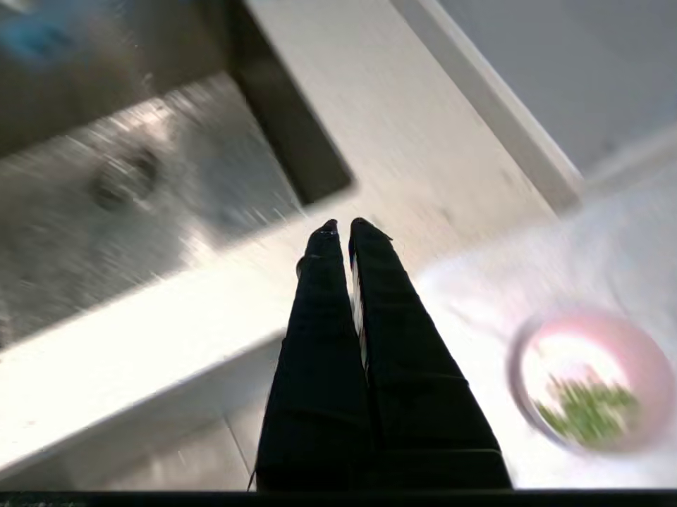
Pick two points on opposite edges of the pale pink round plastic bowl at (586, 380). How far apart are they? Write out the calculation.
Actual size: about 12.4 cm
Edges: (509, 380), (674, 380)
Size in the image = 674 - 509 = 165 px
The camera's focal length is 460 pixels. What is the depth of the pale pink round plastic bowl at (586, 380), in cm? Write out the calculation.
Distance = focal length * actual size / size in the image = 460 * 12.4 / 165 = 34.6 cm
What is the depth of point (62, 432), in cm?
37.6
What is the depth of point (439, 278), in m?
0.394
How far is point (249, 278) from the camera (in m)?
0.416
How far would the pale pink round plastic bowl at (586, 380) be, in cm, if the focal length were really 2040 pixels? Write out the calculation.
Distance = focal length * actual size / size in the image = 2040 * 12.4 / 165 = 153.3 cm
